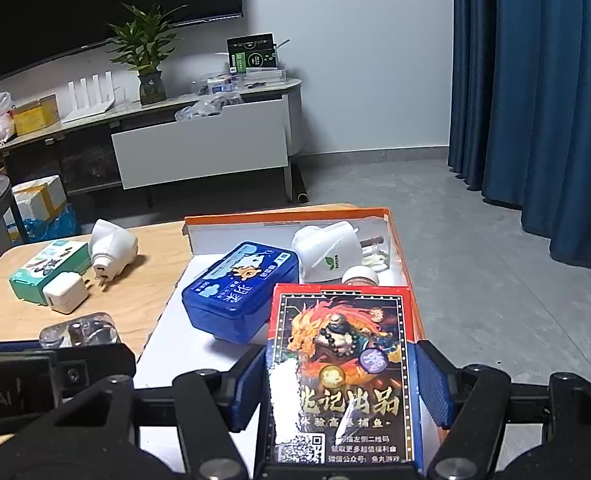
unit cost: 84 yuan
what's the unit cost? 84 yuan
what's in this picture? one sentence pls A black gripper holds a red-edged box with colourful artwork in front of a wooden table with a blue tin, a white tray and other small items, with a TV stand and blue curtain behind.
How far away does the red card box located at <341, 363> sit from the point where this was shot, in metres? 0.13
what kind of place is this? It's an indoor room with a grey floor and a pale wall.
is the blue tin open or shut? Shut
